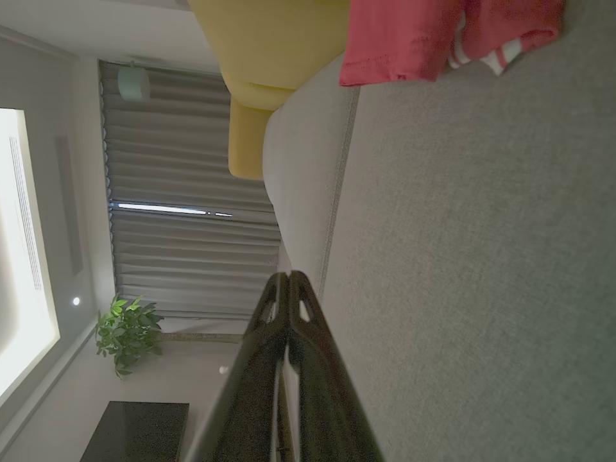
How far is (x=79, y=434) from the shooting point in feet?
7.451

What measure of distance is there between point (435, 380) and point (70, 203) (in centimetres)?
393.8

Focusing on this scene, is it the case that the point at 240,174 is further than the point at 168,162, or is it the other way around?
the point at 168,162

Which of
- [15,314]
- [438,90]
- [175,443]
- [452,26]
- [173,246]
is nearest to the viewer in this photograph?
[452,26]

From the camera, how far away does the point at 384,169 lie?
10.77 inches

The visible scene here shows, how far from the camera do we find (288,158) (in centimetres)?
97.2

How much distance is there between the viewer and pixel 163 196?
11.642 feet

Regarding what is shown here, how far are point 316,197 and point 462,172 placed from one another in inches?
18.18

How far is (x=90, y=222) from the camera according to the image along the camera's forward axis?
340.0cm

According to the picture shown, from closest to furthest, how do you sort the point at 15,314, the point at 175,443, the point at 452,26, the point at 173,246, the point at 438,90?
1. the point at 452,26
2. the point at 438,90
3. the point at 175,443
4. the point at 15,314
5. the point at 173,246

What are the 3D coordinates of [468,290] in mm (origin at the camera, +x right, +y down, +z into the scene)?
(81, 31, 164)

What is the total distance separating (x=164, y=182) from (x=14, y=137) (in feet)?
4.488

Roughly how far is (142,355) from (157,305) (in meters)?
0.815

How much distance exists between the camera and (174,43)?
7.117 feet

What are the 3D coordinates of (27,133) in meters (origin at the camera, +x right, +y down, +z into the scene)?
(-2.320, -0.822, 2.463)

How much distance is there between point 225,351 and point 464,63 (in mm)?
3759

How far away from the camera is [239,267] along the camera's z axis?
396.2cm

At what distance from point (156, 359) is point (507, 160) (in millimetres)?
3810

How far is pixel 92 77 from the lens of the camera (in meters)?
3.025

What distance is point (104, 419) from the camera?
2361 millimetres

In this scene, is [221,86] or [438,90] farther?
[221,86]

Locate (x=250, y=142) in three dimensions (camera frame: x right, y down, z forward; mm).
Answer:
(-485, -738, 2687)

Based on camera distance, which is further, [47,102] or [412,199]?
[47,102]
